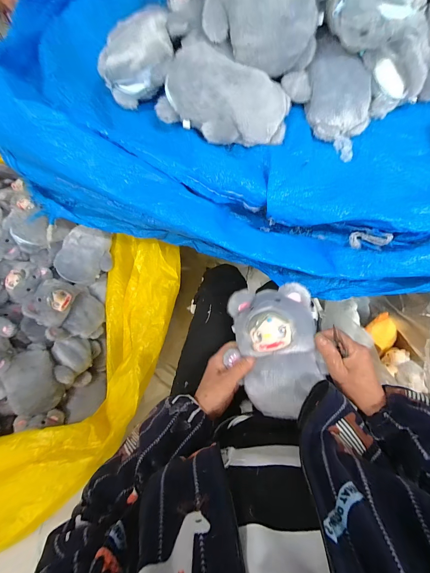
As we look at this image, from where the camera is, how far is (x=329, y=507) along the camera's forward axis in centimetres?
21.5

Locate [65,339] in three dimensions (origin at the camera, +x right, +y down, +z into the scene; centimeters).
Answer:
(-40.3, 14.3, 69.2)

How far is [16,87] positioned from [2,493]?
29.05 inches

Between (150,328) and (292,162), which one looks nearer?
(292,162)

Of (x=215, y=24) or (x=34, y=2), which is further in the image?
(x=34, y=2)

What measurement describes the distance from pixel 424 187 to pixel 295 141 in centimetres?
20.9

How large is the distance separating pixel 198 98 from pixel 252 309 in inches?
12.52

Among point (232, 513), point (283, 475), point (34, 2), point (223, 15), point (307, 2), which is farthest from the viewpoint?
point (34, 2)

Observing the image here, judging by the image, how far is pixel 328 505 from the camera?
8.49 inches

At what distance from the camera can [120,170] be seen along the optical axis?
376 millimetres

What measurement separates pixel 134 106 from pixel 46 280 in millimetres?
520

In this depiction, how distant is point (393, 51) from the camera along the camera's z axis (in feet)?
1.26

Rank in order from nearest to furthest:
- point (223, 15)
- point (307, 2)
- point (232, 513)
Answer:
1. point (232, 513)
2. point (307, 2)
3. point (223, 15)

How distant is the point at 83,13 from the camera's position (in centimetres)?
51.2

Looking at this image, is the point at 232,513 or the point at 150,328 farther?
the point at 150,328

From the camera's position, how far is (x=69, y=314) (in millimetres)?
699

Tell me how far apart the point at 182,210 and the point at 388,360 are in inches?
29.17

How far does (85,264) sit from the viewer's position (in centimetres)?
73.9

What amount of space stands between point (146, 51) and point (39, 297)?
59.1cm

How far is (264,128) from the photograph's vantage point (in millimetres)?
396

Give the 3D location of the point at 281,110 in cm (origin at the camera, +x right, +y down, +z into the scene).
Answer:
(10.4, -27.6, 40.1)

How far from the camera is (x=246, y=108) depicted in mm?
382

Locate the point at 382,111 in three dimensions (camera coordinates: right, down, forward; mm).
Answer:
(282, -294, 430)
